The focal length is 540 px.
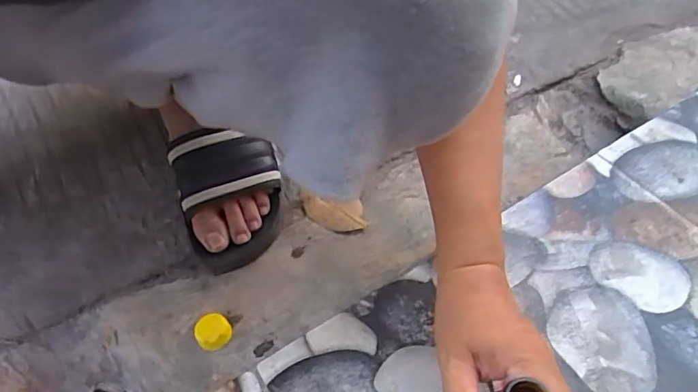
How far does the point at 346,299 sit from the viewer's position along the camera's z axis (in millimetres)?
489

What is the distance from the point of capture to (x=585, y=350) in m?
0.433

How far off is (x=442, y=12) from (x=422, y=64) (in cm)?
2.2

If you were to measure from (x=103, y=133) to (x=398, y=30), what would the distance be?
0.505 metres

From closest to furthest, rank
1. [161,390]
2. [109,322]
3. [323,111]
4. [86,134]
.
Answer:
[323,111]
[161,390]
[109,322]
[86,134]

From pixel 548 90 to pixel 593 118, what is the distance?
6.4cm

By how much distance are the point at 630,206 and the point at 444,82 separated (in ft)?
1.216

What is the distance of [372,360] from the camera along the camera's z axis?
1.468 feet

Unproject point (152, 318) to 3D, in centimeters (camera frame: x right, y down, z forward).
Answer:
(-18.3, 11.4, 50.2)

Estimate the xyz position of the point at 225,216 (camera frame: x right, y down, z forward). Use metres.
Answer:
(-0.122, 0.021, 0.533)

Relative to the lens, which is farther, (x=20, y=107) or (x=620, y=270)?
(x=20, y=107)

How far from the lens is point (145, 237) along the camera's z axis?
1.834 ft

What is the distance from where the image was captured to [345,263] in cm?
51.7

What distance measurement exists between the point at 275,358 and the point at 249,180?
0.591ft

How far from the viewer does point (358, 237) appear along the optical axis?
53.8 centimetres

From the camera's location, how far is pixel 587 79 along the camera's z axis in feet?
2.243

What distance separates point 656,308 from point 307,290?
0.299 m

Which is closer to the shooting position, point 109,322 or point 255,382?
point 255,382

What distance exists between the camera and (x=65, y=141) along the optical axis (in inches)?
24.27

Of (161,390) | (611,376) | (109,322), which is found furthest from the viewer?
(109,322)

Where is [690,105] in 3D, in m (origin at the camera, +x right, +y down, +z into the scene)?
(0.389, -0.104, 0.615)

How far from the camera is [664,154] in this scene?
0.573 meters

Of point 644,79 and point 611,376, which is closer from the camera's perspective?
point 611,376
